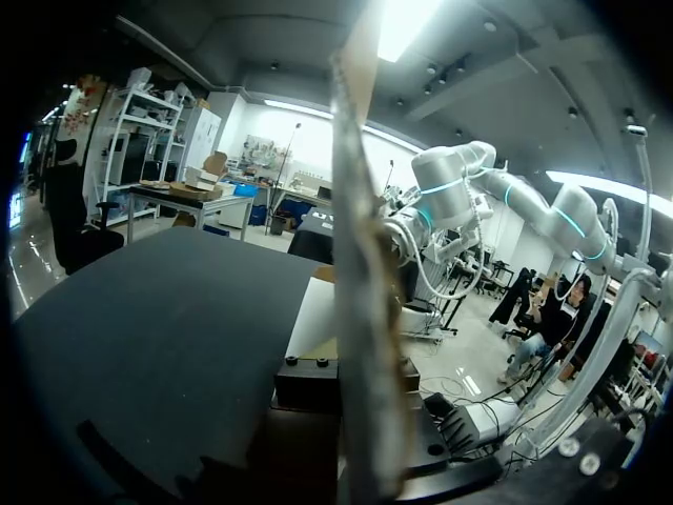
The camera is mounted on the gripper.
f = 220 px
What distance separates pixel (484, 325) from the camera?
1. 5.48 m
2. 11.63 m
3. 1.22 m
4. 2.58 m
4.
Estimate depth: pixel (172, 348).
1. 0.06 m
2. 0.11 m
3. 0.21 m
3.
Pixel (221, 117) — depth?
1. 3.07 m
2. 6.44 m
1.
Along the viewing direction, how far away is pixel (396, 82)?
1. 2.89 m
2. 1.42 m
1.
